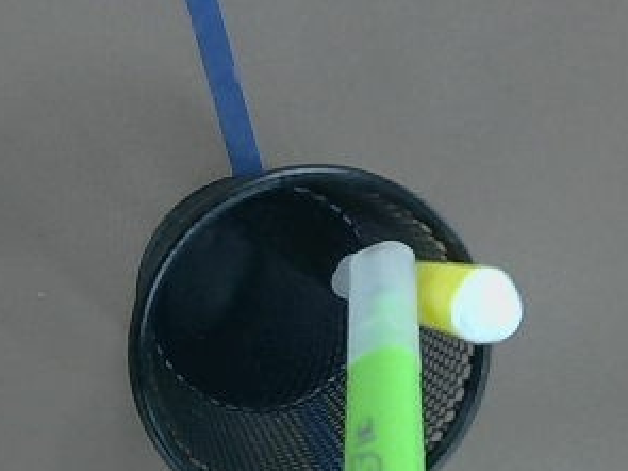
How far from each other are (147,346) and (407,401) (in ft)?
0.256

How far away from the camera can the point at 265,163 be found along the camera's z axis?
330 millimetres

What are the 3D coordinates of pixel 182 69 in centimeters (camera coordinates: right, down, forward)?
(-4.3, -5.4, 32.2)

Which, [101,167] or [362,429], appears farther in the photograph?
[101,167]

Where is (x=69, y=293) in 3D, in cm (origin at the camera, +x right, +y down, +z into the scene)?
(-8.0, 1.9, 32.1)

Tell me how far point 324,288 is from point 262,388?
0.130ft

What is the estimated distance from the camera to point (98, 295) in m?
0.323

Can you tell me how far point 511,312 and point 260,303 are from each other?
0.130m

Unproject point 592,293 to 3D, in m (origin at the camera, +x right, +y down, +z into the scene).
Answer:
(0.101, 0.021, 0.357)

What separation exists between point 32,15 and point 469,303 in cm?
18.0

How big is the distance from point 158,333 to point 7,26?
0.108 meters

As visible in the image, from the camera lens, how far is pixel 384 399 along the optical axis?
182mm

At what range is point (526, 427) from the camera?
35.7cm

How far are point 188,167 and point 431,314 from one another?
135 mm

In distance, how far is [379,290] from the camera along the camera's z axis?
0.690 feet

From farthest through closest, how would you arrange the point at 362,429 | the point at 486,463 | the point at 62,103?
1. the point at 486,463
2. the point at 62,103
3. the point at 362,429

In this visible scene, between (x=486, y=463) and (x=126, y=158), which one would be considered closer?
(x=126, y=158)

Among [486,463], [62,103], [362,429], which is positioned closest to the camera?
[362,429]

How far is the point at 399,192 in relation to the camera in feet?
0.831

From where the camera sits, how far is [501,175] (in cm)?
34.6

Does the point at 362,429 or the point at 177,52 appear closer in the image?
the point at 362,429

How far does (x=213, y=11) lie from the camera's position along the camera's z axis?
322 millimetres

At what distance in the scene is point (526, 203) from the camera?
0.349 metres
